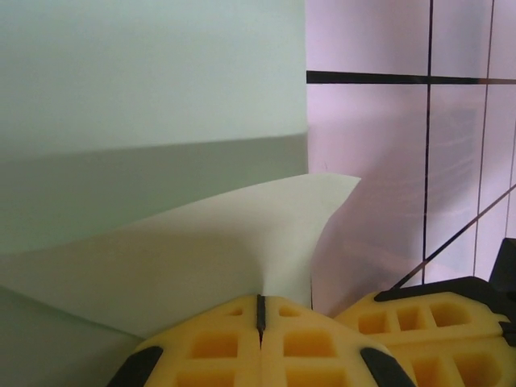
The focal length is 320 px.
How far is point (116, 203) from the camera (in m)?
0.066
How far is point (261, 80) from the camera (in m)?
0.088
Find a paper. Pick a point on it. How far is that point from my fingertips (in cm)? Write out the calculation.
Where the fingertips would meet: at (261, 311), depth ≈ 9.4 cm
Paper: at (139, 278), depth ≈ 7.0 cm
Forward = object depth - fingertip depth = 7.0 - 9.4 = -2.4 cm
Right of the fingertips ≈ -2.7 cm
Down from the fingertips ≈ -1.6 cm
Distance = √(forward² + right² + down²) = √((-2.4)² + (-2.7)² + (-1.6)²) = 4.0 cm
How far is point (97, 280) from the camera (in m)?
0.065
